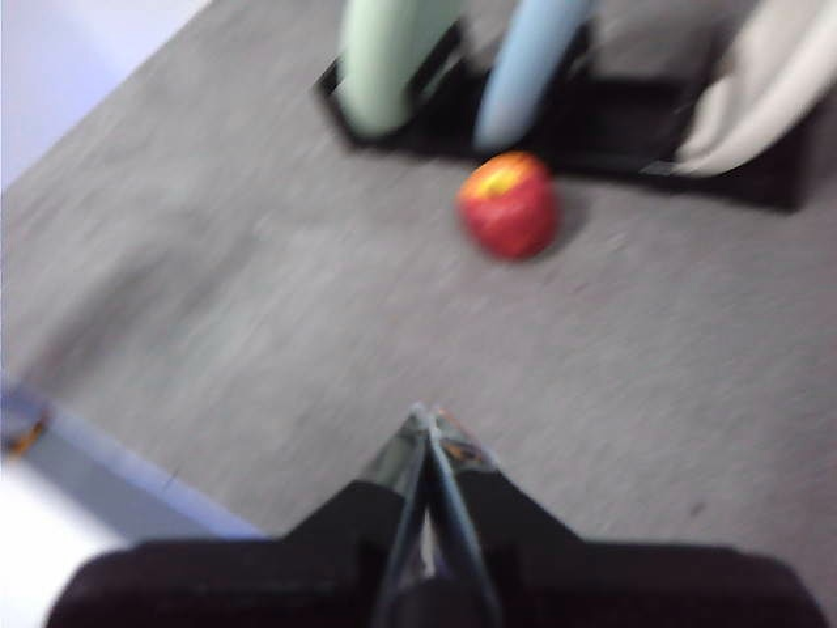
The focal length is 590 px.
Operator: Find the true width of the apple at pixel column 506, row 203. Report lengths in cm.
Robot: 7.4 centimeters
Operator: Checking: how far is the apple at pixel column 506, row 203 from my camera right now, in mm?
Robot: 405 millimeters
